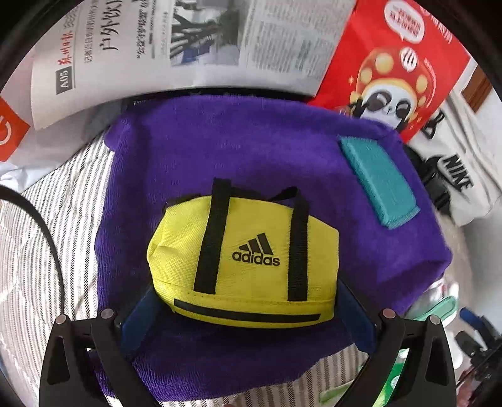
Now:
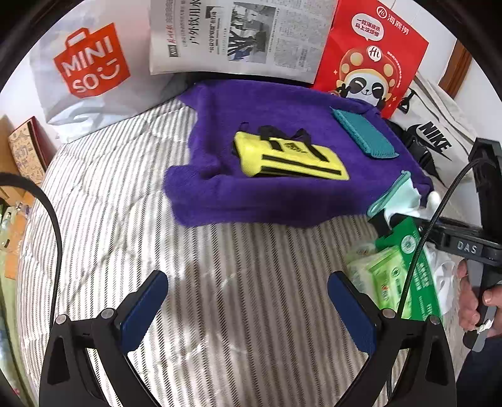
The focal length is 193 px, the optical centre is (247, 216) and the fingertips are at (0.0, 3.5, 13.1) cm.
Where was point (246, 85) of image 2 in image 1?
[203, 105]
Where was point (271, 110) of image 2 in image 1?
[242, 148]
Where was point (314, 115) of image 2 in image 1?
[312, 150]
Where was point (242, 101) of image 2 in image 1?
[195, 136]
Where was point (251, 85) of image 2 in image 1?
[211, 105]
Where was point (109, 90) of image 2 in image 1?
[12, 155]
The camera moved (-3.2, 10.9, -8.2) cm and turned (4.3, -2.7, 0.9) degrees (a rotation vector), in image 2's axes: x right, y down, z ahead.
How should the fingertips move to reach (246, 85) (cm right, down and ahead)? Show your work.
Same point in image 1: (203, 105)
Lens distortion: too large to triangulate
Depth ≈ 23.8 cm
Right of the camera ≈ -0.2 cm
Down from the camera ≈ -19.6 cm
Offset = (right, down, depth) − fingertips = (-0.2, -19.6, 23.8) − (0.0, 3.5, 13.1) = (-0.2, -23.1, 10.7) cm
If I closed now, would that point be between the fingertips? no
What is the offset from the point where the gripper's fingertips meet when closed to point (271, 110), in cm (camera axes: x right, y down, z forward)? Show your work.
Same point in image 1: (242, 148)
Lens distortion: too large to triangulate
Depth ≈ 25.1 cm
Right of the camera ≈ 3.5 cm
Down from the camera ≈ -15.6 cm
Offset = (right, down, depth) − fingertips = (3.5, -15.6, 25.1) − (0.0, 3.5, 13.1) = (3.5, -19.1, 12.0) cm
If I closed now, would that point be between the fingertips? no
